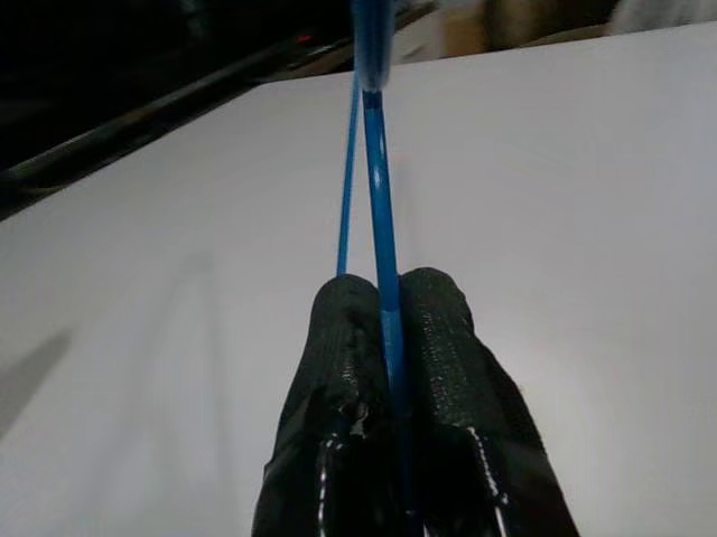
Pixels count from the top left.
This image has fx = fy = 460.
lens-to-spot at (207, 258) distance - 33.4 cm
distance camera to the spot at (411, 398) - 6.9 cm
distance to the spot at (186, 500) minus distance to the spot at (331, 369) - 11.3 cm
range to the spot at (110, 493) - 19.0 cm
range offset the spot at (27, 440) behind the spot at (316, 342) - 15.8 cm
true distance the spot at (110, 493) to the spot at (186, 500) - 3.9 cm
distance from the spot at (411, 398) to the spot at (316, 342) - 1.7 cm
